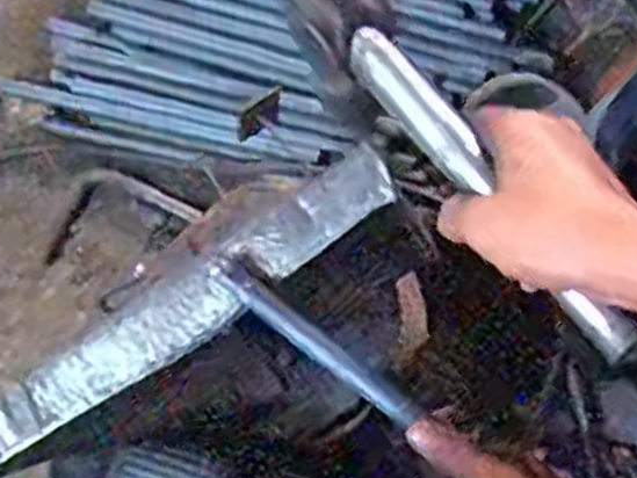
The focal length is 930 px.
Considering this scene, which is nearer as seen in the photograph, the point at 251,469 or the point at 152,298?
the point at 152,298

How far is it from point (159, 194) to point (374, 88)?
0.462 m

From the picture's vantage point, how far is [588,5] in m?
0.887

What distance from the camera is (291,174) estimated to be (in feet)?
2.849

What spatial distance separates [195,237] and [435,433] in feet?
0.947

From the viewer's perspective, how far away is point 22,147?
0.949 meters

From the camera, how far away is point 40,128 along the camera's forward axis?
0.951m

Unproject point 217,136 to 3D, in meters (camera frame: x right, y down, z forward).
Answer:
(-0.094, -0.097, 0.903)

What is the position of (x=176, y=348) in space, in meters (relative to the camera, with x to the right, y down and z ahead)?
(-0.079, 0.062, 0.531)

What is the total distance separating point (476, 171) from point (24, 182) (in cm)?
60.5

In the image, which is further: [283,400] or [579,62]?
[579,62]

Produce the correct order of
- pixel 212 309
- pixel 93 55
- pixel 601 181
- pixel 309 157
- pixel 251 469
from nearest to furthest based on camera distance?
pixel 601 181
pixel 212 309
pixel 251 469
pixel 309 157
pixel 93 55

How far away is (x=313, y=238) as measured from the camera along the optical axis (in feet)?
1.700

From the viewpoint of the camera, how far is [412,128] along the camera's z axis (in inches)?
18.82

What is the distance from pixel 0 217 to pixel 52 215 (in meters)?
0.051

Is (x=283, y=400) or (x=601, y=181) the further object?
(x=283, y=400)

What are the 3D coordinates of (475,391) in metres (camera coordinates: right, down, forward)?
(0.141, 0.138, 0.823)

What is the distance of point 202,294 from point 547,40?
0.501m

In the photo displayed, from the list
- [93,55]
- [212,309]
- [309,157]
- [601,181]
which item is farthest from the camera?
[93,55]

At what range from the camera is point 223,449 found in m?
0.636

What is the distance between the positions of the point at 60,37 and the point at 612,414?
648mm

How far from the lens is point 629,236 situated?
1.276ft

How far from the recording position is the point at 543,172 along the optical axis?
427 millimetres
